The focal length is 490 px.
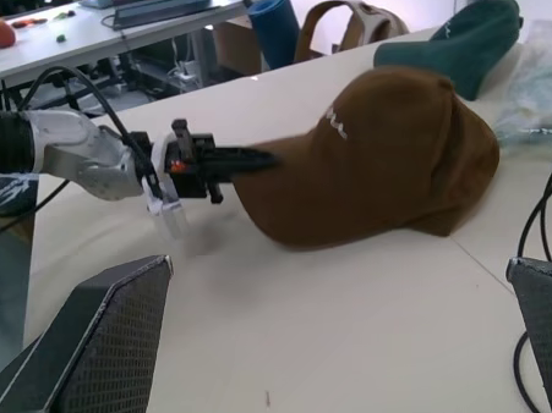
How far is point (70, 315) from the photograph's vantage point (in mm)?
69

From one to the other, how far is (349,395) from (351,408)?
0.43 inches

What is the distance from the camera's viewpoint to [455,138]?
1.507 feet

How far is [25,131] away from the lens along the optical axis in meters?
0.415

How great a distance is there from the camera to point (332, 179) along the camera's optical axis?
0.457 metres

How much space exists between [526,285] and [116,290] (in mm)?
78

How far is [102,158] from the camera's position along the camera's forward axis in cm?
45.2

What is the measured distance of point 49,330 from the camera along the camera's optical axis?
6.7cm

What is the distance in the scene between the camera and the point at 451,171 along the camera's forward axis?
460mm

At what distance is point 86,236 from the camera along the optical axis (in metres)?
0.520

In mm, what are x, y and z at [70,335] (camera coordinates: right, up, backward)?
(-28, -18, -65)

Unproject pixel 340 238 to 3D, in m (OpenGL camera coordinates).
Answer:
(0.063, -0.032, -0.469)

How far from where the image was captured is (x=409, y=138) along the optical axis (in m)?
0.446

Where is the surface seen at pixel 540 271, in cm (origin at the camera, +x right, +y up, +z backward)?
(5.0, -1.3, -9.1)

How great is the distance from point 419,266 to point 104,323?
396 millimetres

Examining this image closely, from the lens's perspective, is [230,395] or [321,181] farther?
[321,181]

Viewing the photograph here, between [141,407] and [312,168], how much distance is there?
388 mm

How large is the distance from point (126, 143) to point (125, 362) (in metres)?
0.417

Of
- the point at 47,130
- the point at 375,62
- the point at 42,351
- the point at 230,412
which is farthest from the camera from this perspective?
the point at 375,62

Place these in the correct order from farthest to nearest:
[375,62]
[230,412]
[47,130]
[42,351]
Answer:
[375,62] > [47,130] > [230,412] > [42,351]

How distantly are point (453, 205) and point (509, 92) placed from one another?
21.7 cm

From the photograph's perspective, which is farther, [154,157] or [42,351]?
[154,157]

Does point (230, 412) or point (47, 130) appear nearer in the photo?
point (230, 412)
